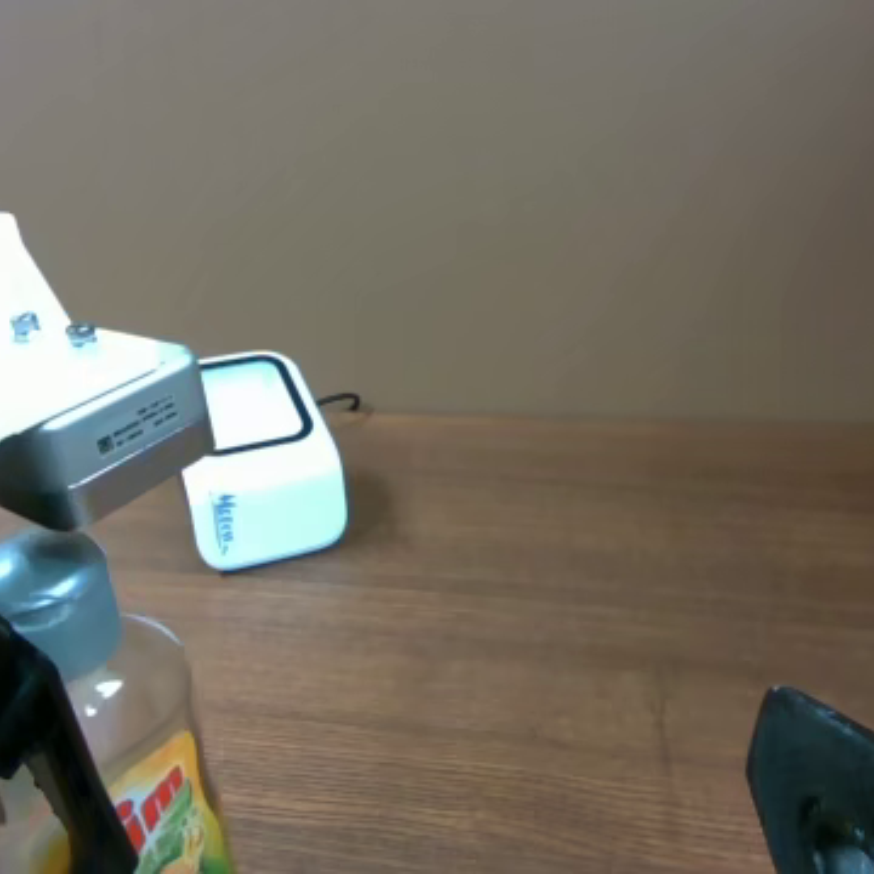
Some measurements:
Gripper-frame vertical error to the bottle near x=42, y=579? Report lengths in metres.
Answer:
down: 0.027 metres
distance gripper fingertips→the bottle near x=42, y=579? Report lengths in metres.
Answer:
0.102 metres
